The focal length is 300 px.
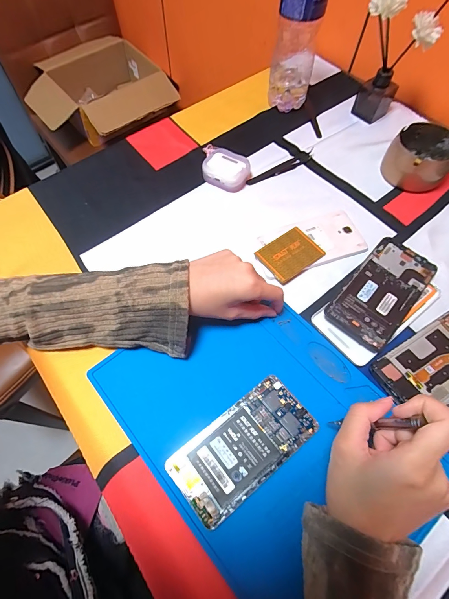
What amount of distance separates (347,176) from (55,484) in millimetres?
644

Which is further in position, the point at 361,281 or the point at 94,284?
the point at 361,281

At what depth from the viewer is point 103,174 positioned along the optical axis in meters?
0.474

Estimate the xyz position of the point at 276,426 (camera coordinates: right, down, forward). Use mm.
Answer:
(51, 127, 292)

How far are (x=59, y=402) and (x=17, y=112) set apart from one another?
1618 millimetres

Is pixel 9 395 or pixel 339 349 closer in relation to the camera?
pixel 339 349

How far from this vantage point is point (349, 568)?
193mm

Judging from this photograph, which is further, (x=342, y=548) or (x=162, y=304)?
(x=162, y=304)

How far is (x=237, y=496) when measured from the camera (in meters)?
0.264

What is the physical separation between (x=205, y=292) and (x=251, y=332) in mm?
81

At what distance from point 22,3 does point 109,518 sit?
53.53 inches

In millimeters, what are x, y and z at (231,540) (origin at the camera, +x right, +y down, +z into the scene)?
(6, 212, 249)

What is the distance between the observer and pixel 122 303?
299 millimetres

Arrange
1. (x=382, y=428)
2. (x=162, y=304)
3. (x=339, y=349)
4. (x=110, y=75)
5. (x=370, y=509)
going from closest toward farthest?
(x=370, y=509) → (x=382, y=428) → (x=162, y=304) → (x=339, y=349) → (x=110, y=75)

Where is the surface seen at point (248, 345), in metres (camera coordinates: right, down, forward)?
(0.026, 0.054, 0.343)

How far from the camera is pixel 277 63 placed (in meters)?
0.517

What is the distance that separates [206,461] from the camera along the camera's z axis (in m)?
0.277

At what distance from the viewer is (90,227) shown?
424mm

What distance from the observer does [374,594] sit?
19.0 centimetres

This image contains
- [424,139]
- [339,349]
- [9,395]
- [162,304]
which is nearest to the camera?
[162,304]

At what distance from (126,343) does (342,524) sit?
9.83 inches

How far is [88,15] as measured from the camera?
104.9 cm

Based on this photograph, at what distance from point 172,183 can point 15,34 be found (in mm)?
1037
